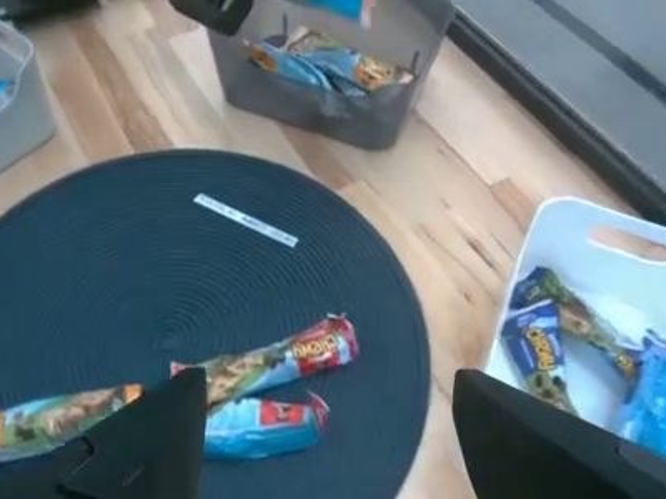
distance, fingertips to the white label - 382 millimetres
